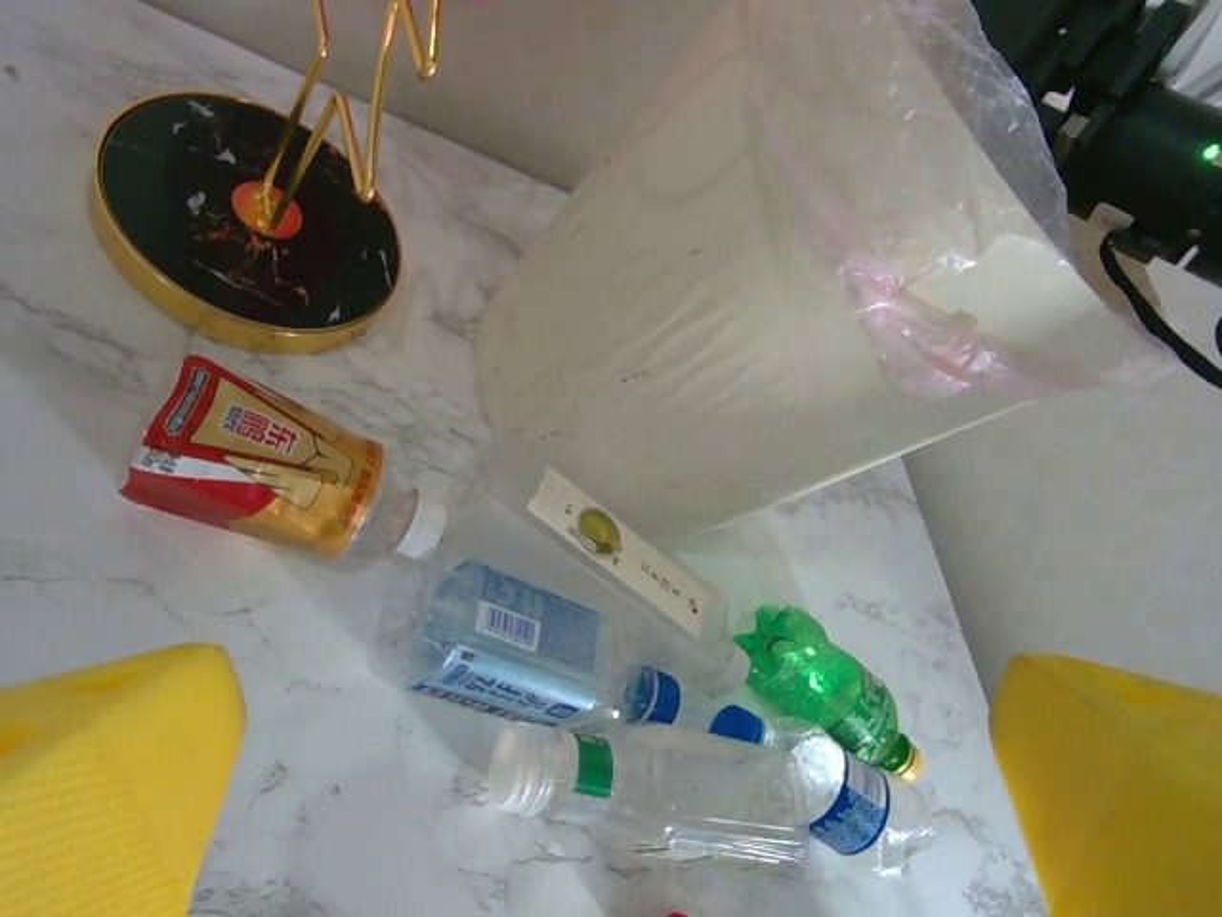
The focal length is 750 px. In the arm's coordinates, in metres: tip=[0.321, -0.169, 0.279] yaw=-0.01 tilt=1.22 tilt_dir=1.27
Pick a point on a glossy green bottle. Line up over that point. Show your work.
Glossy green bottle: at (804, 673)
Spot straight below the gripper: (152, 855)
Gap right in the picture ≈ 0.325 m
Gap up in the picture ≈ 0.126 m
Picture right, in the arm's axes = (cos(yaw), sin(yaw)) = (cos(-0.01), sin(-0.01)) = (1.000, -0.010)
Picture up, in the arm's axes = (-sin(yaw), cos(yaw)) = (0.010, 1.000)
Move = gap right * picture right + gap up * picture up = 0.325 * (1.000, -0.010) + 0.126 * (0.010, 1.000) = (0.326, 0.123) m
New position = tip + move = (0.321, -0.169) + (0.326, 0.123) = (0.647, -0.046) m
Distance to move = sqrt(0.326^2 + 0.123^2) = 0.348 m
Lined up before the move (within 0.02 m)? 0.348 >= 0.02, so no
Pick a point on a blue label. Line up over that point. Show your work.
Blue label: at (850, 826)
Spot straight below the gripper: (152, 855)
Gap right in the picture ≈ 0.355 m
Gap up in the picture ≈ 0.042 m
Picture right, in the arm's axes = (cos(yaw), sin(yaw)) = (cos(-0.01), sin(-0.01)) = (1.000, -0.010)
Picture up, in the arm's axes = (-sin(yaw), cos(yaw)) = (0.010, 1.000)
Move = gap right * picture right + gap up * picture up = 0.355 * (1.000, -0.010) + 0.042 * (0.010, 1.000) = (0.355, 0.038) m
New position = tip + move = (0.321, -0.169) + (0.355, 0.038) = (0.676, -0.131) m
Distance to move = sqrt(0.355^2 + 0.038^2) = 0.357 m
Lined up before the move (within 0.02 m)? 0.357 >= 0.02, so no
